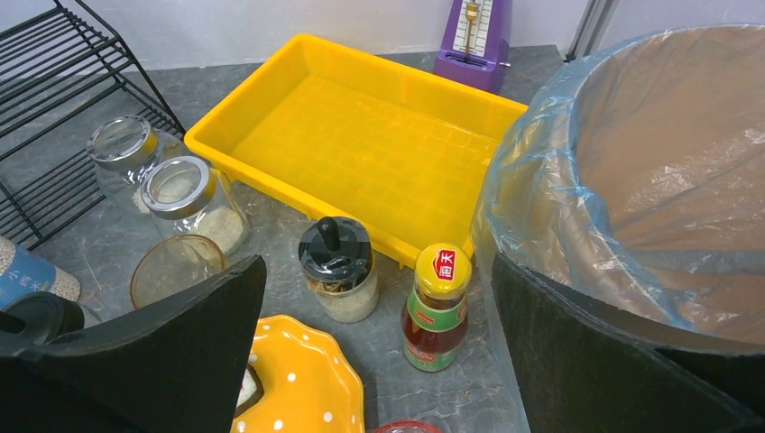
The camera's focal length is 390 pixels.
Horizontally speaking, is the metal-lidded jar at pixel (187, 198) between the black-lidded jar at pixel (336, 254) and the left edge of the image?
yes
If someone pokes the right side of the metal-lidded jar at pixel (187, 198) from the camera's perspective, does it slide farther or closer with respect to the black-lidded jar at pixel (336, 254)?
farther
